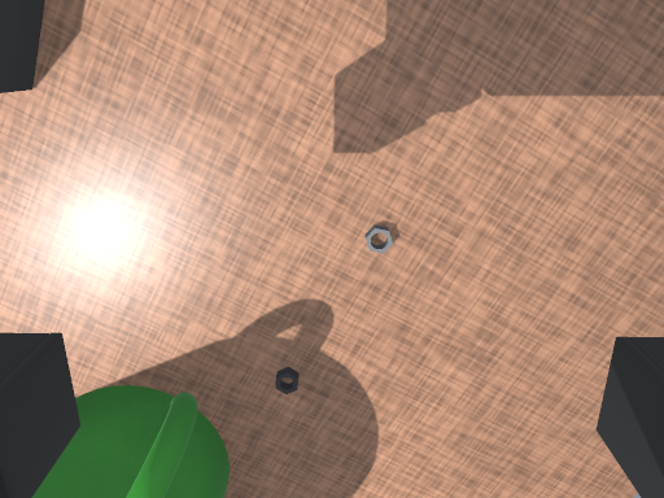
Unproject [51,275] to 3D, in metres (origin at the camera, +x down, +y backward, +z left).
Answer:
(0.011, -0.222, 0.116)

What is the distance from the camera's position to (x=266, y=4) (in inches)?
7.37

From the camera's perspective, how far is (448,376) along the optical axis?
237mm

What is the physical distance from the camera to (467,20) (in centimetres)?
18.9

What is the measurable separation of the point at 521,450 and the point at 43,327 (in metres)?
0.221

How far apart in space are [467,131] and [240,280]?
0.353 ft

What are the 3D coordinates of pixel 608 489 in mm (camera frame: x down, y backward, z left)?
(115, -258, -133)

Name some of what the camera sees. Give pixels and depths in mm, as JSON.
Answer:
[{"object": "nut", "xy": [381, 247], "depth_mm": 214}]

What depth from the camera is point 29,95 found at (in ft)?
0.650

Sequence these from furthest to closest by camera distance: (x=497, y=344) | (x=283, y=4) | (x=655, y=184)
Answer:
(x=497, y=344), (x=655, y=184), (x=283, y=4)

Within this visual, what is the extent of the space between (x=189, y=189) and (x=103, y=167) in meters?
0.034

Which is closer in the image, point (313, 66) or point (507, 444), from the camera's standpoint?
point (313, 66)

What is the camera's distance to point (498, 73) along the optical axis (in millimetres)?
194

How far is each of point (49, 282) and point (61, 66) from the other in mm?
87

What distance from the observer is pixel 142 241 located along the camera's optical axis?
217mm

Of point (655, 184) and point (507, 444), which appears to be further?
point (507, 444)

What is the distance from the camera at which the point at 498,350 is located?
0.764ft

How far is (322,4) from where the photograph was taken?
0.187 meters
